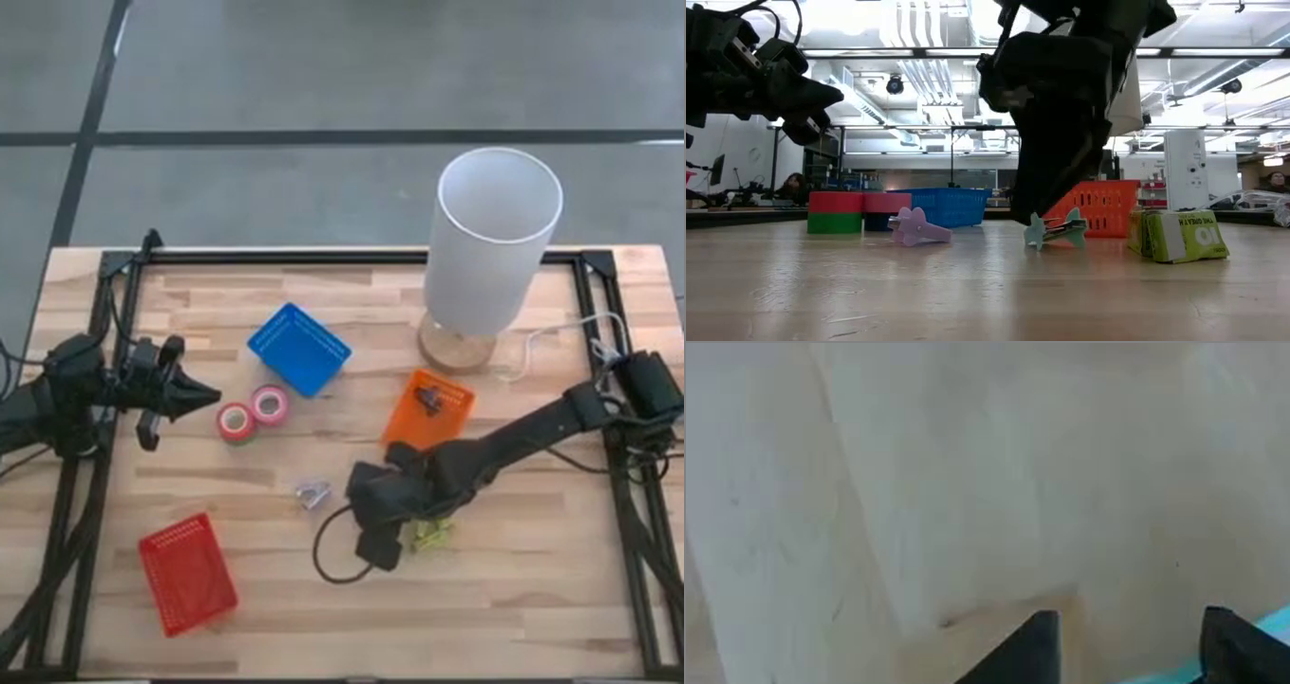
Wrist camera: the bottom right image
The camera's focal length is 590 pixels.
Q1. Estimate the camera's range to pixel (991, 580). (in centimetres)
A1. 13.7 centimetres.

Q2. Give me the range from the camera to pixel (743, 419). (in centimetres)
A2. 16.2 centimetres.

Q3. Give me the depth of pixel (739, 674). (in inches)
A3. 6.1 inches.

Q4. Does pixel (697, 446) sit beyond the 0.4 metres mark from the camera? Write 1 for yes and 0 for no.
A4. 0

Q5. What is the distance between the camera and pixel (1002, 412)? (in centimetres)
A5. 14.0 centimetres.

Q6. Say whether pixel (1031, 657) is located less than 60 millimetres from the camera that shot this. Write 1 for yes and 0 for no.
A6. 0

